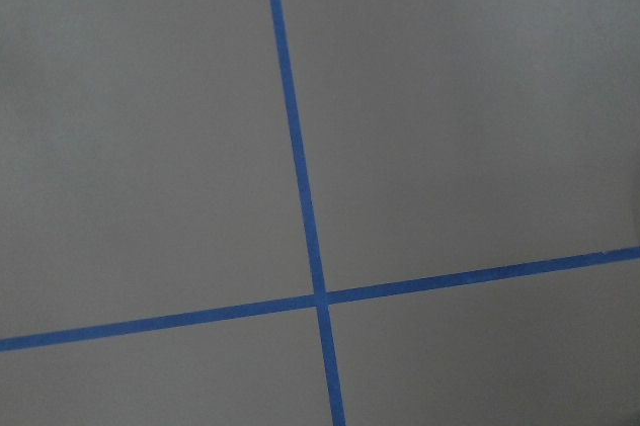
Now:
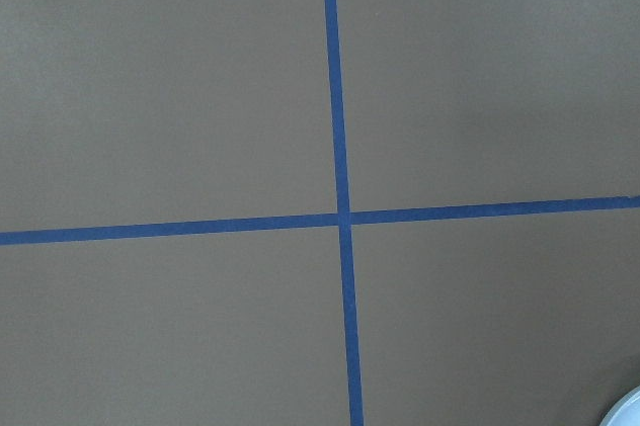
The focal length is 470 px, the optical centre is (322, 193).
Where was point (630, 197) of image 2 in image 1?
[604, 253]
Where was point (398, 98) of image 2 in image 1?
[364, 175]
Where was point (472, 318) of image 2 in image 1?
[458, 390]
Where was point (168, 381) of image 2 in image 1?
out of view
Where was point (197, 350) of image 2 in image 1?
out of view
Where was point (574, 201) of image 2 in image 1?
[549, 262]
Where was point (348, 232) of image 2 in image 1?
[326, 312]
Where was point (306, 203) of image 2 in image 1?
[282, 287]
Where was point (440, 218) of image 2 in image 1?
[416, 290]
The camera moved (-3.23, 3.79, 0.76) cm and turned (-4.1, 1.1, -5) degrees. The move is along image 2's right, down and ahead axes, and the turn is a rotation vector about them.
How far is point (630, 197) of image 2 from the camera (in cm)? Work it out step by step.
Match in image 1: (604, 253)
Lens distortion: small
With the camera's turn undone = (604, 253) rotated by (4.1, -1.1, 5) degrees = (585, 242)
Disparity in x = 585 - 630 = -45 px
Pixels from centre = 585 - 322 = 263 px
Depth = (focal length * move right - pixels from centre * move ahead) / disparity = (470 * (-3.23) - 263 * 0.76) / (-45) = (-1518.1 - 199.88) / (-45) = -1717.98 / (-45) = 38.2 cm
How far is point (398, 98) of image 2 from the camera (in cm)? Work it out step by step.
Match in image 1: (364, 175)
Lens distortion: small
With the camera's turn undone = (364, 175) rotated by (4.1, -1.1, 5) degrees = (358, 145)
Disparity in y = 145 - 98 = 47 px
Pixels from centre = 145 - 193 = -48 px
Depth = (focal length * move down - pixels from centre * move ahead) / disparity = (470 * 3.79 - (-48) * 0.76) / 47 = (1781.3 - (-36.48)) / 47 = 1817.78 / 47 = 38.7 cm
